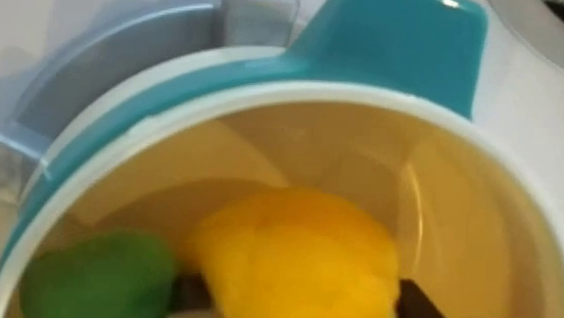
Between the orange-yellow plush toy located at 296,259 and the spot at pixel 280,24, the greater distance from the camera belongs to the spot at pixel 280,24.
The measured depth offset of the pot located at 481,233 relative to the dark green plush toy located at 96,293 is 2.4 centimetres.
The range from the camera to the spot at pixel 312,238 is 15.8 centimetres.
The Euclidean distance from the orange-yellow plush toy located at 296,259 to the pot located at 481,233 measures 4.6 centimetres.
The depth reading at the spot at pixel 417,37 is 14.1 centimetres.
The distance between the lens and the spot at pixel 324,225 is 16.1 centimetres.
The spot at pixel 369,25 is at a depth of 13.9 centimetres.
